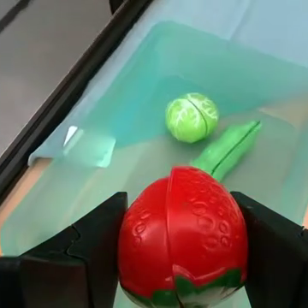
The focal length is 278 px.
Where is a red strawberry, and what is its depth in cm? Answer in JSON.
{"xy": [182, 240], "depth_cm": 7.5}
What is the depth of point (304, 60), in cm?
33.6
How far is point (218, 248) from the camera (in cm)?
7.5
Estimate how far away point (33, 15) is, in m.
1.631
